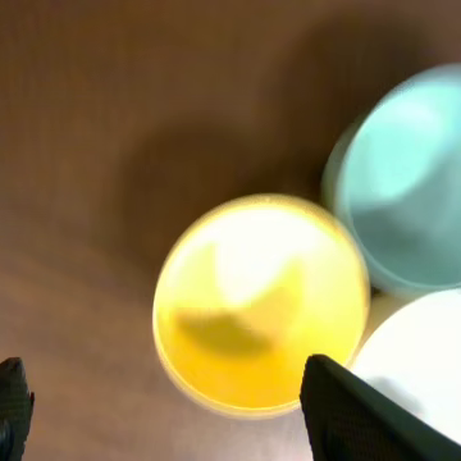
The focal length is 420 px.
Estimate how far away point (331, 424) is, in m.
0.080
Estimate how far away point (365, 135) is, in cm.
27.1
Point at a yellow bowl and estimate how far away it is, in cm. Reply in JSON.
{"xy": [261, 293], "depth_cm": 27.8}
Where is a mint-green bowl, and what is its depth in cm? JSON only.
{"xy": [438, 177], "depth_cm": 27.7}
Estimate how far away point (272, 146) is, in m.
0.270
